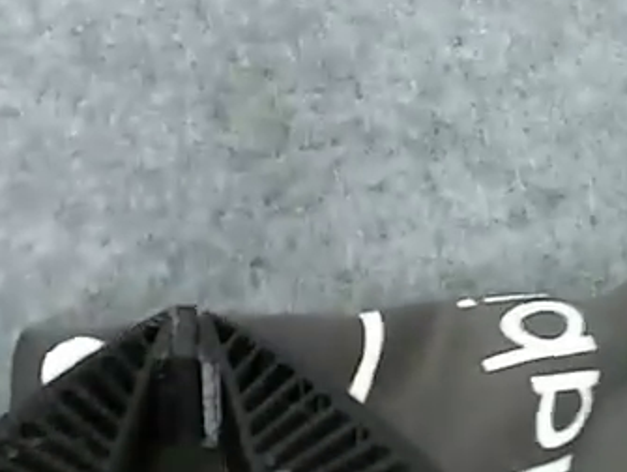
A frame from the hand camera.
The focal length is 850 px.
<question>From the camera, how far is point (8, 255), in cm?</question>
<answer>About 14.7 centimetres from the camera.</answer>
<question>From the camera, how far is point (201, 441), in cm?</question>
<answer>About 12.5 centimetres from the camera.</answer>
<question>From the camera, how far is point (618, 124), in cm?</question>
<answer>About 20.9 centimetres from the camera.</answer>
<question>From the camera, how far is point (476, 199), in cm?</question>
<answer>About 18.7 centimetres from the camera.</answer>
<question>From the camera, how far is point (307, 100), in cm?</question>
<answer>About 18.1 centimetres from the camera.</answer>
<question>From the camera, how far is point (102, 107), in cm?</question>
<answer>About 16.4 centimetres from the camera.</answer>
